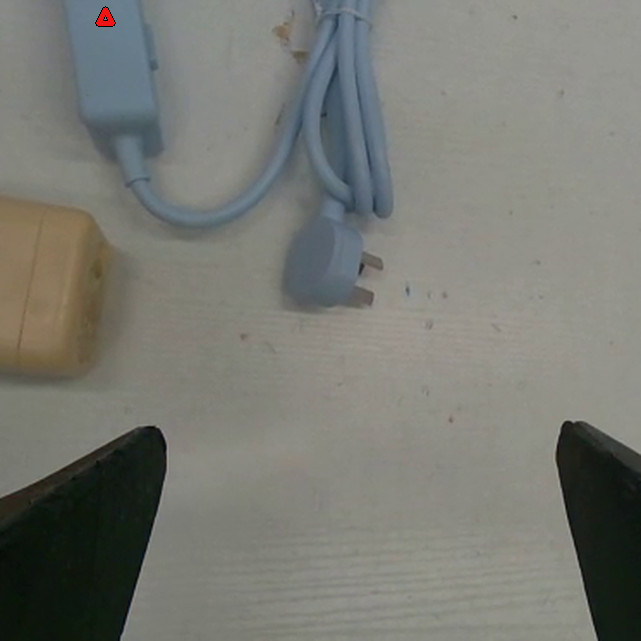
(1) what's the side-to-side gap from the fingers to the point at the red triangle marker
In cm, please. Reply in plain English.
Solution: Just about 10.1 cm to the left.
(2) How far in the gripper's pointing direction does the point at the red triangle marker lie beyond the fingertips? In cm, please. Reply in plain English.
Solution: Close to 17.1 cm.
